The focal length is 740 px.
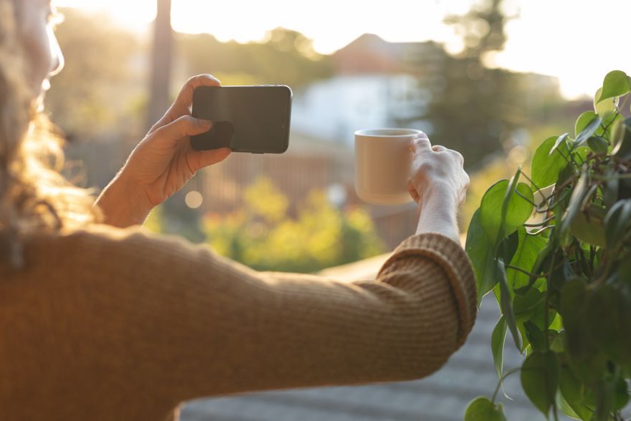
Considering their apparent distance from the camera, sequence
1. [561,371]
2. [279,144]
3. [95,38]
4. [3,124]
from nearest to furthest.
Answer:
[3,124], [561,371], [279,144], [95,38]

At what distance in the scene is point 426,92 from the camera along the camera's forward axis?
12.0 m

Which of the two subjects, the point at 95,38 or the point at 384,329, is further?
the point at 95,38

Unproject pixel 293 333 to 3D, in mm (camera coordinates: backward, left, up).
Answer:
(-616, 18, -102)

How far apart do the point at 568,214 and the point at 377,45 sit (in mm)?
17099

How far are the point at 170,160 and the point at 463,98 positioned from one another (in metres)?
11.0

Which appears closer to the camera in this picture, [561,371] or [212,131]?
[561,371]

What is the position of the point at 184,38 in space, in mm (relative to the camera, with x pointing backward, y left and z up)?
(-16544, 2925, 3838)

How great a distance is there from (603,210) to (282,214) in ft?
18.5

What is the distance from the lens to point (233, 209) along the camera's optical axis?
8169mm

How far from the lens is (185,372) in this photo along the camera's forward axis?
0.60 m

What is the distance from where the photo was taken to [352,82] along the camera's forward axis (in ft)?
57.5

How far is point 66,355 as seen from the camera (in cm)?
58

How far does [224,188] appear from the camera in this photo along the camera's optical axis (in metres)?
8.14

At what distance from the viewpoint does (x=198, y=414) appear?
9.74ft

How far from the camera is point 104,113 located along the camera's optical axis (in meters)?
11.5

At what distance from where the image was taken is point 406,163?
0.94 m

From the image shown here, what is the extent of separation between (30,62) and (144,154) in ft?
1.12

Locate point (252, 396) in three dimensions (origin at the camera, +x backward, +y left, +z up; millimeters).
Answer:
(-3072, 260, -768)

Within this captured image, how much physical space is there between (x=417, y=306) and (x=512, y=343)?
255cm

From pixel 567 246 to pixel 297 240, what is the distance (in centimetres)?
453

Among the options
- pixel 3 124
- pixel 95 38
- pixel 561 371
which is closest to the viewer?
pixel 3 124
